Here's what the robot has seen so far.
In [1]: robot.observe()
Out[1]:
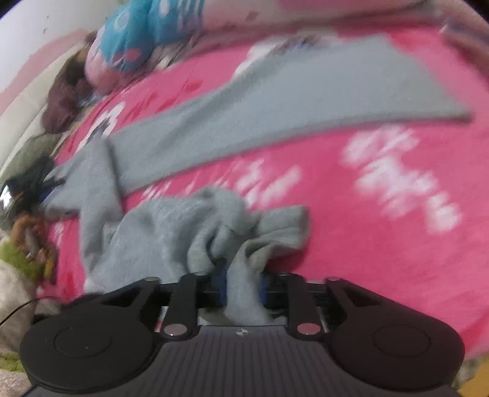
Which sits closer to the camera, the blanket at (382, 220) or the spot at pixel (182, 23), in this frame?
the blanket at (382, 220)
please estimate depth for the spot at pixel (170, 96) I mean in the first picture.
0.478 metres
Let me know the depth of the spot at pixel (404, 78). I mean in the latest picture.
0.223 metres
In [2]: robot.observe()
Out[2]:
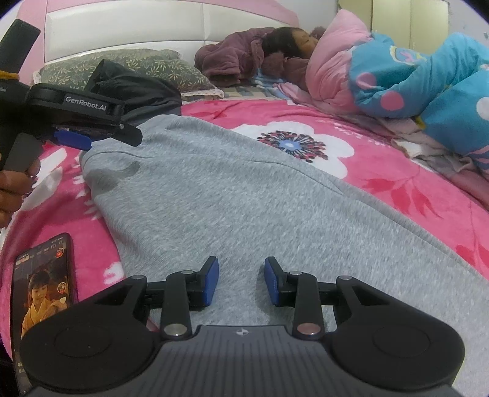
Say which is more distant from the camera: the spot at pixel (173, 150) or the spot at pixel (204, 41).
the spot at pixel (204, 41)
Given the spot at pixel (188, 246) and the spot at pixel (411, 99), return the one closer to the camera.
the spot at pixel (188, 246)
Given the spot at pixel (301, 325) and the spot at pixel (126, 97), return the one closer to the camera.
the spot at pixel (301, 325)
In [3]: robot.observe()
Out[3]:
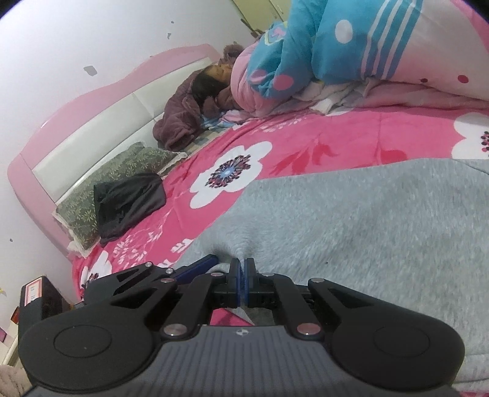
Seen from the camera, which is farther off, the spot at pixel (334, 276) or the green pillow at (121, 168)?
the green pillow at (121, 168)
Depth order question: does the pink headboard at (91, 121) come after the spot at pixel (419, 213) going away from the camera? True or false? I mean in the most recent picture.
true
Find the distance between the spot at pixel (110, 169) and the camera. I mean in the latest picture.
0.738 metres
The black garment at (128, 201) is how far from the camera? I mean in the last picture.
0.681 metres
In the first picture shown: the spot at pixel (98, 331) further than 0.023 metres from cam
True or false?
true
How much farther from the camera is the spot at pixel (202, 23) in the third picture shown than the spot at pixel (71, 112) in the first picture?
0.569 metres
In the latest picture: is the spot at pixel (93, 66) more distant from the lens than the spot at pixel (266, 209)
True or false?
true
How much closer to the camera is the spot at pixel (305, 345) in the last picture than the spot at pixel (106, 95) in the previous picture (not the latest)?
0.327 metres
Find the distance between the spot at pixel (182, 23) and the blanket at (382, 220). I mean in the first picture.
0.663 metres
